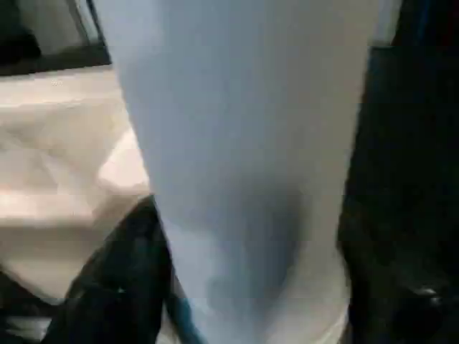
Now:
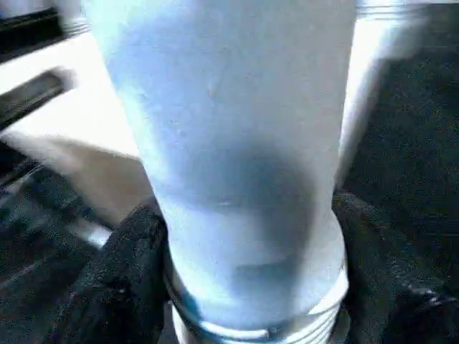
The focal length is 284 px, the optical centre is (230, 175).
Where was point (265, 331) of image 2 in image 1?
out of view
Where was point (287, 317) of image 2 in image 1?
out of view
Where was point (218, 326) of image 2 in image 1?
out of view
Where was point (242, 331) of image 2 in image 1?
out of view
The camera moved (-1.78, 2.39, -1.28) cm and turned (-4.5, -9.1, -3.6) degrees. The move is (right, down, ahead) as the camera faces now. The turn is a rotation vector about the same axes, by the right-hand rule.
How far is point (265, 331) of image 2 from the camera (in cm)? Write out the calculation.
In image 1: out of view, so can't triangulate
Estimated depth ≈ 7.2 cm
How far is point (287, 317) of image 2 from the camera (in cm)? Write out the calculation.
In image 1: out of view, so can't triangulate
Estimated depth ≈ 7.1 cm
